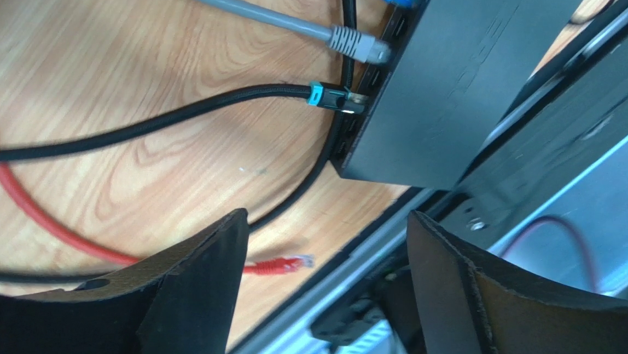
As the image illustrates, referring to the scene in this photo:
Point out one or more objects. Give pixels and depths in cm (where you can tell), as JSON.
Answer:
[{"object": "red plug", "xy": [282, 264], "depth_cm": 26.8}, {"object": "teal band", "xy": [315, 93]}, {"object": "switch", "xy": [466, 73], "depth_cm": 19.3}, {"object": "grey plug", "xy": [360, 47], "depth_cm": 17.1}]

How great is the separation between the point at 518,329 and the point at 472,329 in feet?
0.07

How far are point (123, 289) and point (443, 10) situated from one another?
17.2 centimetres

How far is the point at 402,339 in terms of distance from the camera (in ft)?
0.95

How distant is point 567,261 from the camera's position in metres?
0.46

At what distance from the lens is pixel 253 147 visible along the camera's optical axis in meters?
0.21

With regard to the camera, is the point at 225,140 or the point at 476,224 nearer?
the point at 225,140

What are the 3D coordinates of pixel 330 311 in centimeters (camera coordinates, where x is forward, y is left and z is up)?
(32.9, -1.6, -12.4)

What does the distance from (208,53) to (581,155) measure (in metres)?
0.34

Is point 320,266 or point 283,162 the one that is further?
point 320,266

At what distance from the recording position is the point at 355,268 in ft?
1.02

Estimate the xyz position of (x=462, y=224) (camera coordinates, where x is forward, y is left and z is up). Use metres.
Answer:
(0.318, -0.136, -0.043)

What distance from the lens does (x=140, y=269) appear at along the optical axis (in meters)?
0.09

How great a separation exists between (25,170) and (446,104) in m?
0.22

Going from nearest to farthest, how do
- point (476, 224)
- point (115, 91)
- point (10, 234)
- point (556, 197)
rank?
point (115, 91) < point (10, 234) < point (476, 224) < point (556, 197)

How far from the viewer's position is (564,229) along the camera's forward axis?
0.40 meters

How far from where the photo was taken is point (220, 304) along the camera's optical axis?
0.11 meters

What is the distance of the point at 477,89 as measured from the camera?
0.20m
